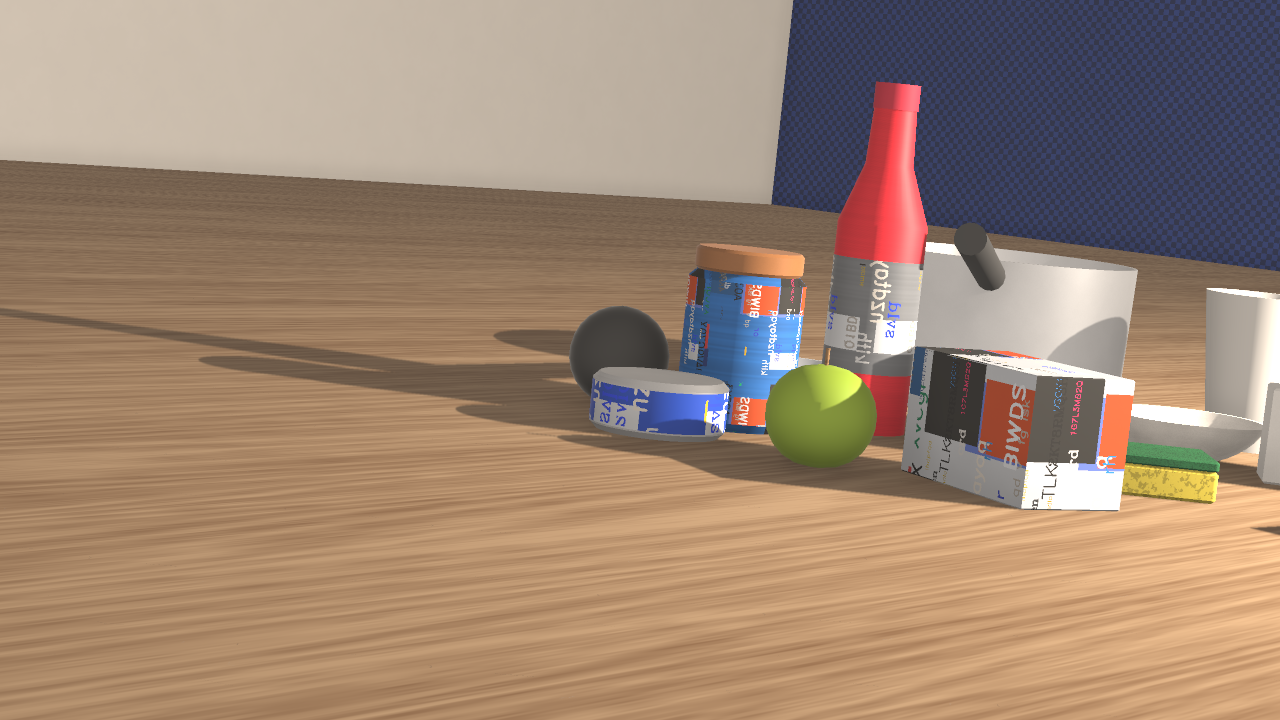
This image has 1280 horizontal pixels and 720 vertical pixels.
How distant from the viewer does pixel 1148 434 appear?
1622 millimetres

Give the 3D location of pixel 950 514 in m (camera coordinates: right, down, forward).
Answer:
(0.166, 0.083, 1.297)

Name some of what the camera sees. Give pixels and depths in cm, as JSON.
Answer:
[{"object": "bottle", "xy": [881, 262], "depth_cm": 158.3}, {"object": "can", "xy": [659, 404], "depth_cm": 146.2}]

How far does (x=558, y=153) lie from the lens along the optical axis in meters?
5.089

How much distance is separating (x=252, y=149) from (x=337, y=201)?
685 mm

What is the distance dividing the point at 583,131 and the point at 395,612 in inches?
167.70

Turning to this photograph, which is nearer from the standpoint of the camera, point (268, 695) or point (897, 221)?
point (268, 695)

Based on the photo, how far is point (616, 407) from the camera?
147.1 centimetres

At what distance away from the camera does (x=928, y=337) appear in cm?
177.7

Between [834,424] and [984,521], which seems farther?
[834,424]

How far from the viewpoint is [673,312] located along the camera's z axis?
2.397 meters

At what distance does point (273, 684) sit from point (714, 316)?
2.519 feet

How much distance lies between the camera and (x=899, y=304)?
1590 millimetres

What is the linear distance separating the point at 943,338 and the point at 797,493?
48.3 centimetres

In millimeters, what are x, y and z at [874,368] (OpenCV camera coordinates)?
(154, 6, 1591)

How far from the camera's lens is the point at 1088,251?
4.871 metres

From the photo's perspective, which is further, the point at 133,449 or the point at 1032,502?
the point at 1032,502

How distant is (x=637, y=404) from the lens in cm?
146.4
